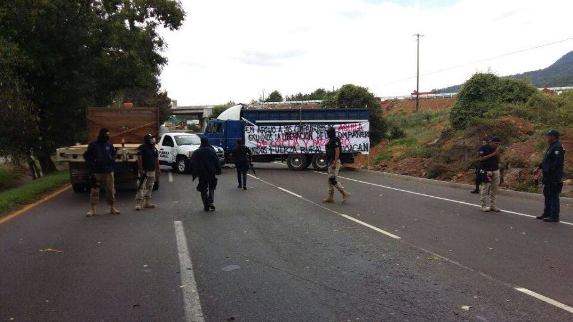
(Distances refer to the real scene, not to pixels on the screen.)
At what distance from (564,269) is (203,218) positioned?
6.36 meters

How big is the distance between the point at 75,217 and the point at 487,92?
20835 mm

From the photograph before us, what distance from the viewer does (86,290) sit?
4930 millimetres

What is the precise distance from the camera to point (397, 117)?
43.8 meters

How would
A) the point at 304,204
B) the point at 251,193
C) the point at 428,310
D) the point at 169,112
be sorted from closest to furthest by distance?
1. the point at 428,310
2. the point at 304,204
3. the point at 251,193
4. the point at 169,112

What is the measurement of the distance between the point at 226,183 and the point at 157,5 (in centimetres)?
1006

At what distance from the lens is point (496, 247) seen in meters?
6.90

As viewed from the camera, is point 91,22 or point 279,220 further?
point 91,22

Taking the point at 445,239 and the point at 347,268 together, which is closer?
the point at 347,268

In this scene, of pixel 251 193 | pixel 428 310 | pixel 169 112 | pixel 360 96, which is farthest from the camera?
pixel 169 112

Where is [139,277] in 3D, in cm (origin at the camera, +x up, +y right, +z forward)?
(-142, -178, 539)

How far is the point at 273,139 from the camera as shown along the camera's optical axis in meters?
23.1

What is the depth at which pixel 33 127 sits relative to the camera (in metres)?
16.7

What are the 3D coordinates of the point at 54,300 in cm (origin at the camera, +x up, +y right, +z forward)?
(-146, -243, 466)

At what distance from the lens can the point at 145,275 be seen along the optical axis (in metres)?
5.48

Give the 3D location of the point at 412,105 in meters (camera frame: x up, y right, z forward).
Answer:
(8.05, 18.13, 64.06)

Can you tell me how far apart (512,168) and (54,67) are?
16969 mm

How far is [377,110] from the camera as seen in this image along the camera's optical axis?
98.4 ft

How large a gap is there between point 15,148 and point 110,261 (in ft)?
45.9

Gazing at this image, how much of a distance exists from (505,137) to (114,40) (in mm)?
16189

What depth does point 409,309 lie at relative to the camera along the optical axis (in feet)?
14.5

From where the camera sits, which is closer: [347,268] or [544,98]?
[347,268]

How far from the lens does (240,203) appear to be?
11195 millimetres
